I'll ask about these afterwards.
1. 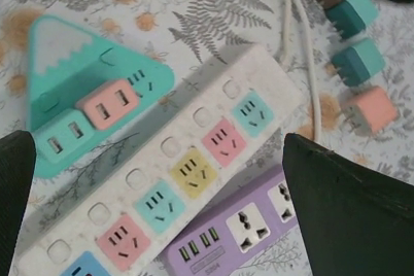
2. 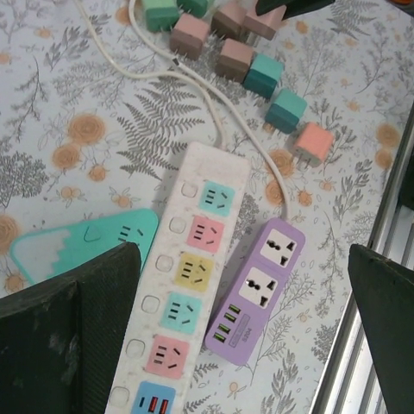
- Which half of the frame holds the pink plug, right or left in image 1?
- Left
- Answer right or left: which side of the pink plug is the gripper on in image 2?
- Left
